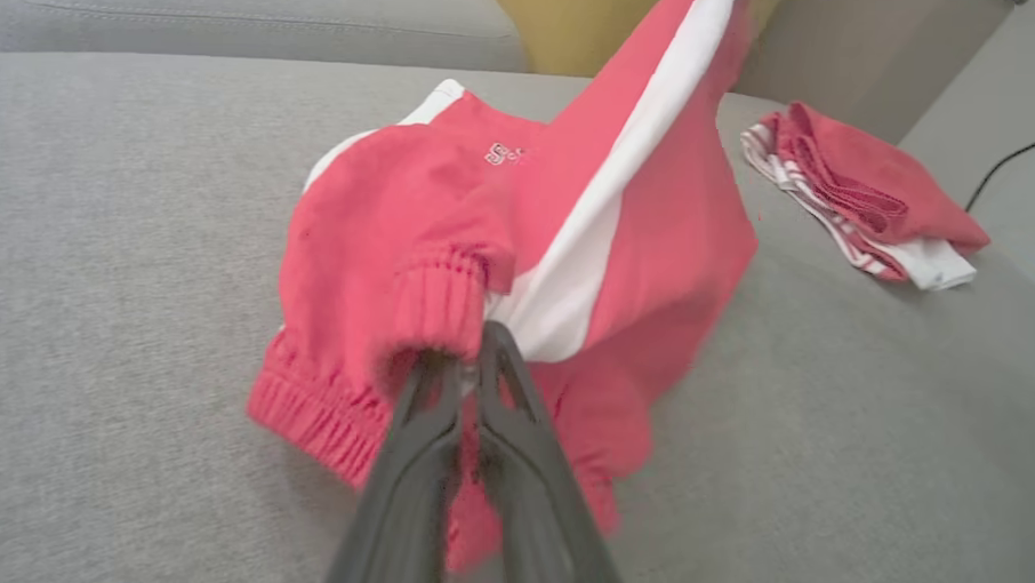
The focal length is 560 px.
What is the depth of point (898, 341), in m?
0.336
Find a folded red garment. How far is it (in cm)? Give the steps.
Position in the image: (860, 199)
Edge pixels: (781, 112), (958, 284)
Apparent size = √((958 − 781)² + (284 − 112)²) = 247 px
Physical size ≈ 18.2 cm
Distance from the camera = focal length × physical size ÷ apparent size = 560 × 18.2 ÷ 247 = 41.3 cm
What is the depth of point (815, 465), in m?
0.252
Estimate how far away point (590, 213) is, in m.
0.134
